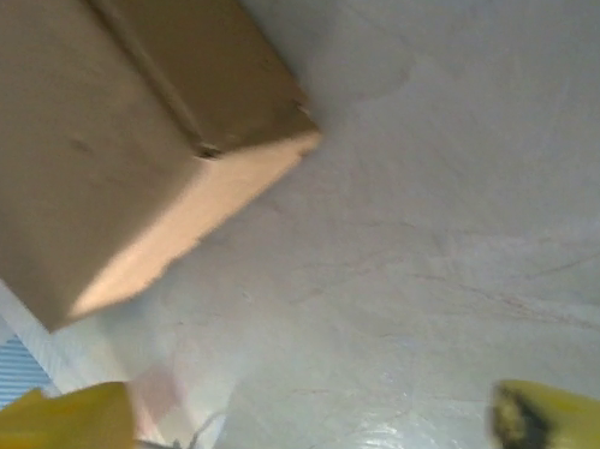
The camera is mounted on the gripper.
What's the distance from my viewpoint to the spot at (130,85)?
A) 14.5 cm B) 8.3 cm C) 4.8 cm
A
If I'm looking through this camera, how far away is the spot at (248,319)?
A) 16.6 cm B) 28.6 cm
B
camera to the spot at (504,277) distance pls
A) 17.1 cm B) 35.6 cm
A
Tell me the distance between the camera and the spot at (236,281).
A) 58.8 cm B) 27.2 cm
B
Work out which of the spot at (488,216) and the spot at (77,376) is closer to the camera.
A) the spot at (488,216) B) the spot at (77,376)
A
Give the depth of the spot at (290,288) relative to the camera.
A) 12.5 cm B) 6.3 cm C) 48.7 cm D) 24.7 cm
D
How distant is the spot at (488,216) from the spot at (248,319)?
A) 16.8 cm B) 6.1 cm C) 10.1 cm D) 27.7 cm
A
